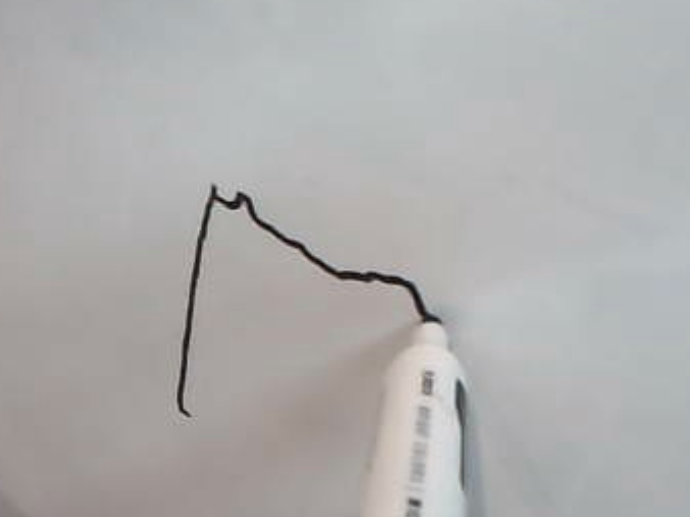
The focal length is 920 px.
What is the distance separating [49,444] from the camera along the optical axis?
32.5cm

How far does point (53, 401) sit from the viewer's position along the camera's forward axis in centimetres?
31.4

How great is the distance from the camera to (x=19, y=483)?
0.349m

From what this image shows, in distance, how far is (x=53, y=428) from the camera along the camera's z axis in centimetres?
31.9

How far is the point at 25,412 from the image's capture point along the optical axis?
331mm
